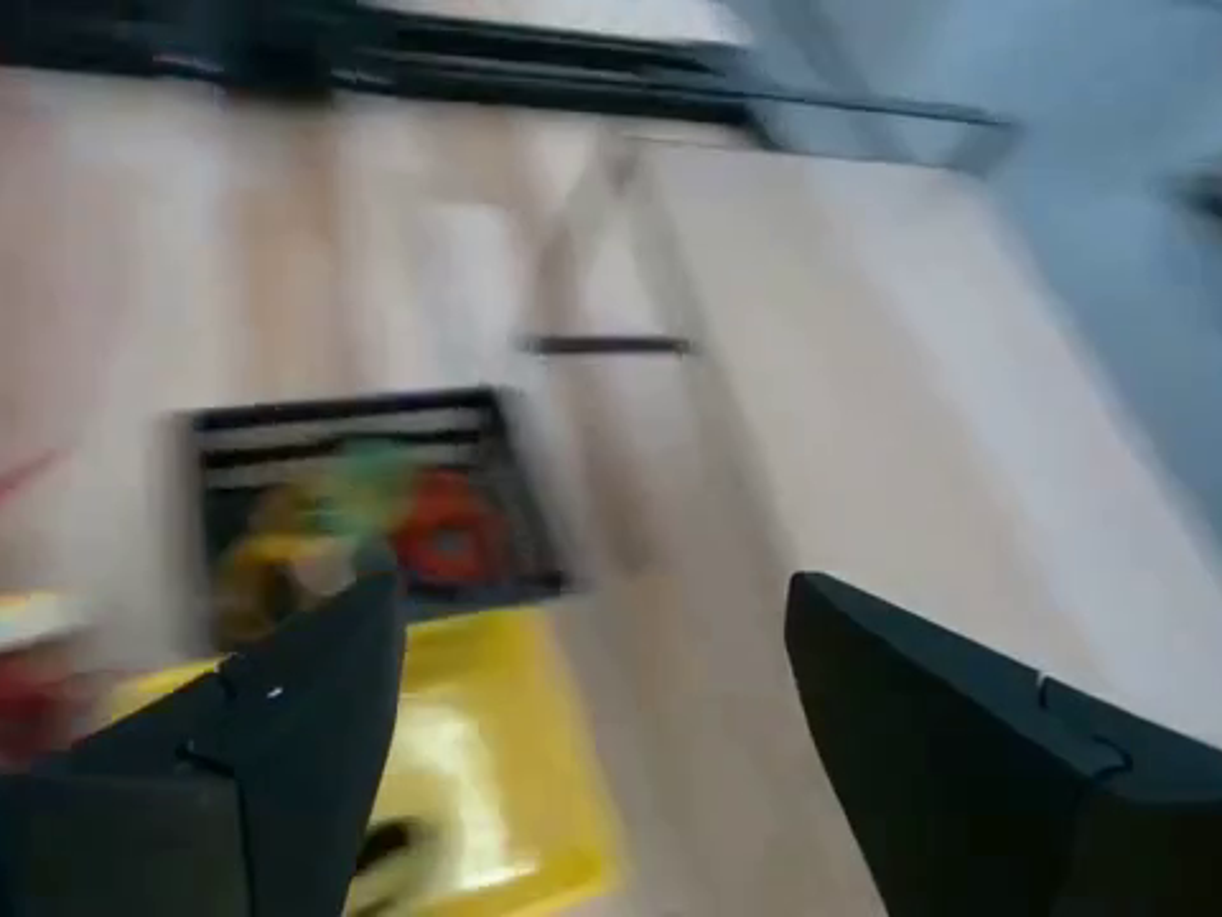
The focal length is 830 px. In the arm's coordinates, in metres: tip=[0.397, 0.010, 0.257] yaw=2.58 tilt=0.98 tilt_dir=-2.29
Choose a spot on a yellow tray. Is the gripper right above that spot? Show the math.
Yellow tray: pixel (495, 765)
Where the gripper would land: (389, 882)
Gap right in the picture ≈ 0.042 m
Gap up in the picture ≈ 0.048 m
Picture right, in the arm's axes = (cos(yaw), sin(yaw)) = (cos(2.58), sin(2.58)) = (-0.846, 0.533)
Picture up, in the arm's axes = (-sin(yaw), cos(yaw)) = (-0.533, -0.846)
Move = gap right × picture right + gap up × picture up = 0.042 × (-0.846, 0.533) + 0.048 × (-0.533, -0.846) = (-0.061, -0.018) m
New position = tip + move = (0.397, 0.010) + (-0.061, -0.018) = (0.336, -0.008) m
Length of the move = √((-0.061)² + (-0.018)²) = 0.064 m
Lined up (within 0.02 m)? 0.064 ≥ 0.02, so no
